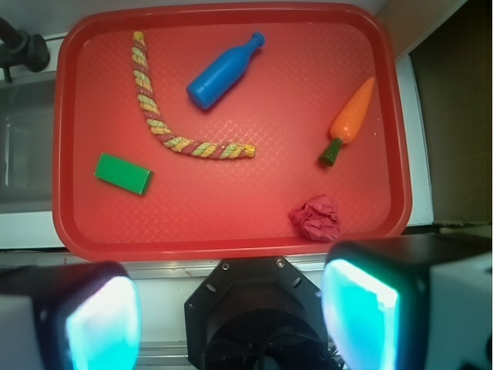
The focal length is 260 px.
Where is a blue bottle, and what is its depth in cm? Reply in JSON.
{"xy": [224, 71], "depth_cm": 27.6}
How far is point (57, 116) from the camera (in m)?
0.286
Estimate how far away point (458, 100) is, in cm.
25.8
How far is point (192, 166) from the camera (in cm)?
29.2
